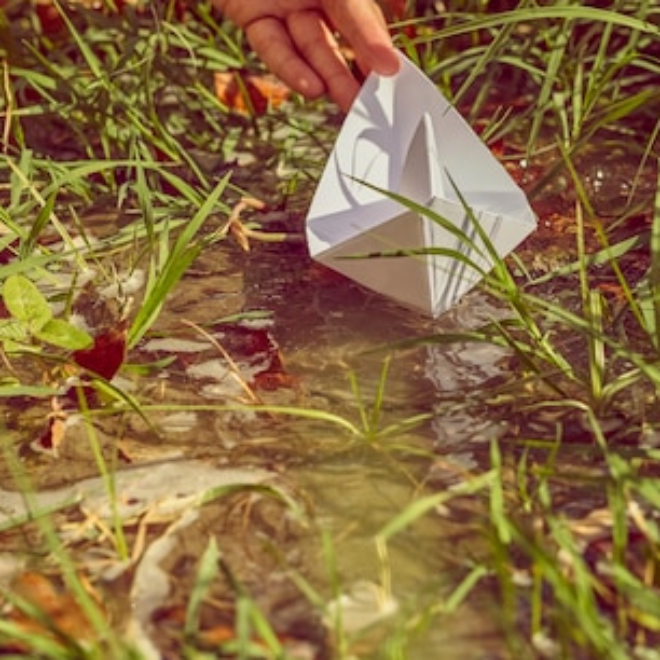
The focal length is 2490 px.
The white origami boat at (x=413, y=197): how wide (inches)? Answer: My estimate is 4.1 in.
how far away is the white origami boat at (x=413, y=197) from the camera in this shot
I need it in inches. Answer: The white origami boat at (x=413, y=197) sits about 49.7 in away.
